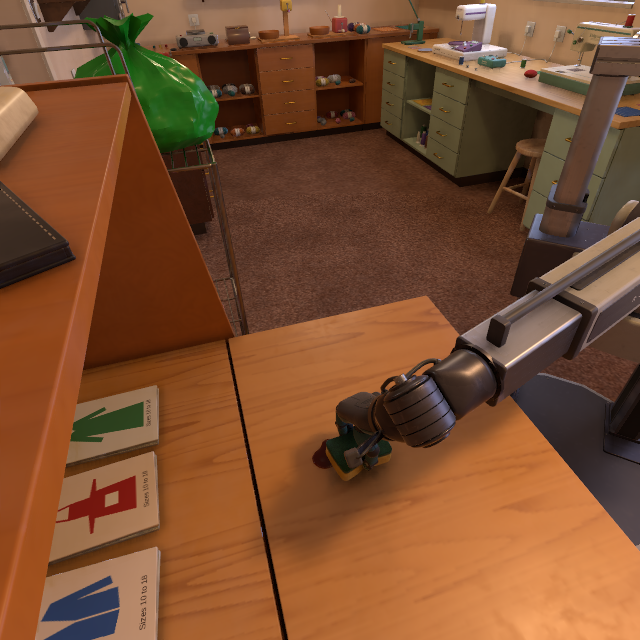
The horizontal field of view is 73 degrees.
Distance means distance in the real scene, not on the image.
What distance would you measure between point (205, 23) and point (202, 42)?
0.42 meters

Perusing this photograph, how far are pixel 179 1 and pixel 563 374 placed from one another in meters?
4.17

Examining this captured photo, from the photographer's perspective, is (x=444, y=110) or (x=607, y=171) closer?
(x=607, y=171)

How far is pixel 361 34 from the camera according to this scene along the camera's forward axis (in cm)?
387.2

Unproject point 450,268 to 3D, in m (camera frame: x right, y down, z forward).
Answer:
(0.736, -0.290, 2.446)

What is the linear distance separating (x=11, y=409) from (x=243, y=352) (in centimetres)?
80.3

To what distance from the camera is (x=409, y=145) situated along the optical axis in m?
3.81

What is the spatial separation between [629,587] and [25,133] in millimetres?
931

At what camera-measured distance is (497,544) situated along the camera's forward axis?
25.02 inches

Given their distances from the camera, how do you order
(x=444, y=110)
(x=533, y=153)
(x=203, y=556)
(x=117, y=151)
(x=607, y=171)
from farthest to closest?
(x=444, y=110) → (x=533, y=153) → (x=607, y=171) → (x=203, y=556) → (x=117, y=151)

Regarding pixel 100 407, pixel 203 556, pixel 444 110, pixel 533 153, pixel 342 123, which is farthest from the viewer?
pixel 342 123

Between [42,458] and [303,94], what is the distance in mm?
4413

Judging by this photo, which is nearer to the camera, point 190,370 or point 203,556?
point 203,556

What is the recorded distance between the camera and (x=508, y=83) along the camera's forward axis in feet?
8.16

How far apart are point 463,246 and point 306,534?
2291 mm

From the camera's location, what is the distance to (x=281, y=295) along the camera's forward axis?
2.31 meters

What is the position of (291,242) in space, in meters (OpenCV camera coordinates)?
(-0.180, -0.490, 2.740)

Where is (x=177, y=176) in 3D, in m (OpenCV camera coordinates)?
(-0.855, -0.861, 2.603)

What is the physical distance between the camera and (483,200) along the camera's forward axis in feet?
10.17

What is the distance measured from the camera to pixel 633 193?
2.14m

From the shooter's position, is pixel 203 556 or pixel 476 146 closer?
pixel 203 556

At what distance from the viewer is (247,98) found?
4.31 m

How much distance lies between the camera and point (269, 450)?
77.2 cm
